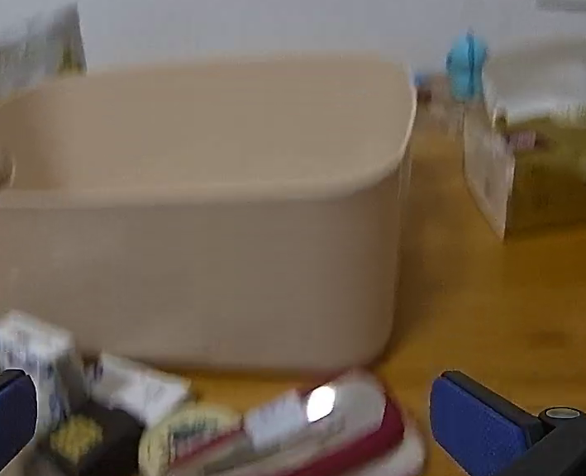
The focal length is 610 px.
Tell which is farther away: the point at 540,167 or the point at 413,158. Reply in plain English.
Between the point at 413,158 and the point at 540,167, the one that lies farther from the camera is the point at 413,158.

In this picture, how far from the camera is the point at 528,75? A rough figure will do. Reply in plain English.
From the lens, the point at 528,75 is about 0.40 m away.

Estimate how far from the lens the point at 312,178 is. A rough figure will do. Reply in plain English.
Measured from the camera, the point at 312,178 is 0.46 m away.

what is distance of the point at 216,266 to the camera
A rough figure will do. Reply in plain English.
Seen from the camera, the point at 216,266 lies at a depth of 0.28 m.

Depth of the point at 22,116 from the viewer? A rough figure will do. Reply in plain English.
The camera sees the point at 22,116 at a depth of 0.45 m.

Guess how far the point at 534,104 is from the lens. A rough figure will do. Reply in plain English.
In this image, the depth of the point at 534,104 is roughly 0.42 m.

